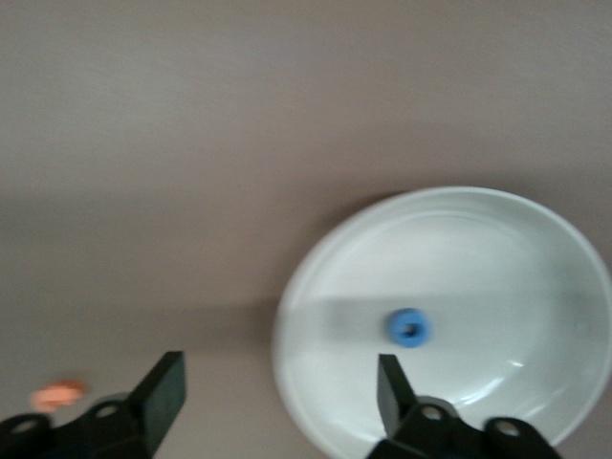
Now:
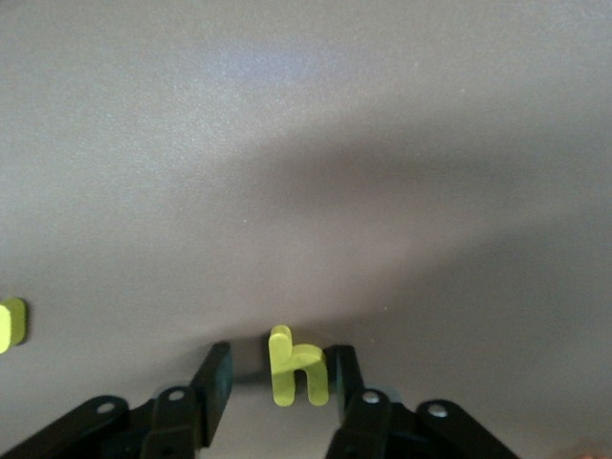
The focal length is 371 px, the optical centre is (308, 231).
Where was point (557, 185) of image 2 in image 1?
[20, 212]
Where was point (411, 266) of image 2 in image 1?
out of view
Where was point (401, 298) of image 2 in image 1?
out of view
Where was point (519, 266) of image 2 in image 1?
[0, 254]
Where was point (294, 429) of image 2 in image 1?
out of view
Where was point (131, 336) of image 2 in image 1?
out of view
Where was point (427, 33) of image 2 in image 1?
out of view
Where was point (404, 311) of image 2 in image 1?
out of view
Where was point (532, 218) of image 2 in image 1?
[5, 227]
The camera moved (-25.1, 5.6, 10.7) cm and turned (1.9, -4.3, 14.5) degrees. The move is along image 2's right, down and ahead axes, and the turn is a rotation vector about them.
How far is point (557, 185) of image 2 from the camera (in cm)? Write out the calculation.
Match in image 1: (20, 212)
Lens distortion: small
With the camera's turn undone = (20, 212) rotated by (-1.9, 4.3, -14.5) degrees = (67, 290)
Parallax in x = 67 - 557 = -490 px
Pixels from centre = 67 - 308 = -241 px
Depth = (focal length * move right - pixels from centre * move ahead) / parallax = (371 * (-25.1) - (-241) * 10.7) / (-490) = (-9312.1 - (-2578.7)) / (-490) = -6733.4 / (-490) = 13.7 cm
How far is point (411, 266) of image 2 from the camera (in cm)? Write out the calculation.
Match in image 1: out of view, so can't triangulate
Estimated depth ~ 14.5 cm
